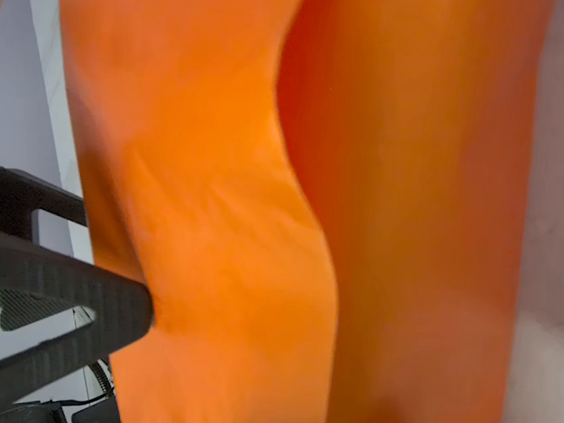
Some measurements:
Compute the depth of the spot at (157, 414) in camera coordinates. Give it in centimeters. 14.5
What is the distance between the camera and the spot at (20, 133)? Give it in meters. 0.599
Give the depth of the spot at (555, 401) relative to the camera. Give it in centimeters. 11.7
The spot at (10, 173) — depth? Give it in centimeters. 20.4
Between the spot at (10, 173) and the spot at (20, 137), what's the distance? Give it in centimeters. 45.2
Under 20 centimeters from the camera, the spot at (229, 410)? yes
